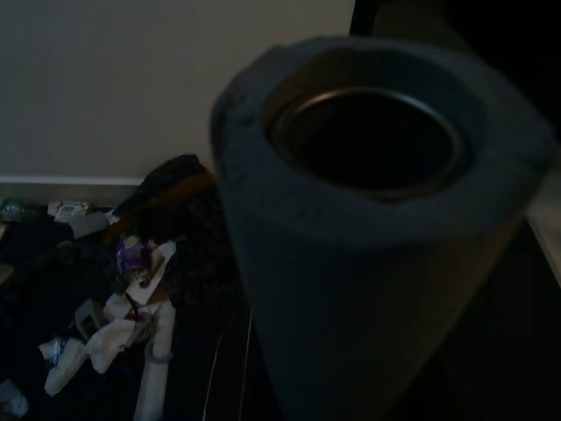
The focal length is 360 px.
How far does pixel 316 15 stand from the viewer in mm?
544

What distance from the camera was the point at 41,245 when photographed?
839mm

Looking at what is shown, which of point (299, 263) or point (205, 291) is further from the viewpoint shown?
point (205, 291)

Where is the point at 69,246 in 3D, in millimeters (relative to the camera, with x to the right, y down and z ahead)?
(-483, 90, 817)

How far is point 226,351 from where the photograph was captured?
69mm

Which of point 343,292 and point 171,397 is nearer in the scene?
point 343,292

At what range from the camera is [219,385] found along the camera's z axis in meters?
0.063

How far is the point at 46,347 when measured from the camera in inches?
27.87

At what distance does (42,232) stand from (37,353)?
28.7 centimetres

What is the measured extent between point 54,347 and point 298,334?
835 millimetres

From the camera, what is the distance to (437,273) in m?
0.043

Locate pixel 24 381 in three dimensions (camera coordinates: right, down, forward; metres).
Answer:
(-0.484, 0.330, 0.680)

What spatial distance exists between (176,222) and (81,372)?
33.9 centimetres

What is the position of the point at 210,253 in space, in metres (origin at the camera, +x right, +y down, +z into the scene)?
(-0.146, 0.097, 0.750)

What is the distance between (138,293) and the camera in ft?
2.447

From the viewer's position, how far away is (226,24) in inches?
21.72

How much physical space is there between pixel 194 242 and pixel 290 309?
746 millimetres

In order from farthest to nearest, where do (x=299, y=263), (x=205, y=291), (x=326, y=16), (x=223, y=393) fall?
(x=205, y=291), (x=326, y=16), (x=223, y=393), (x=299, y=263)

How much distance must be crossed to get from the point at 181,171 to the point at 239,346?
733mm

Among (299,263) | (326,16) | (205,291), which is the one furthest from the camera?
(205,291)

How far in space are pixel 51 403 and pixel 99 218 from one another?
0.392 metres

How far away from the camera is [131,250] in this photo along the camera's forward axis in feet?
2.495

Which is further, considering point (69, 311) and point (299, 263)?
point (69, 311)
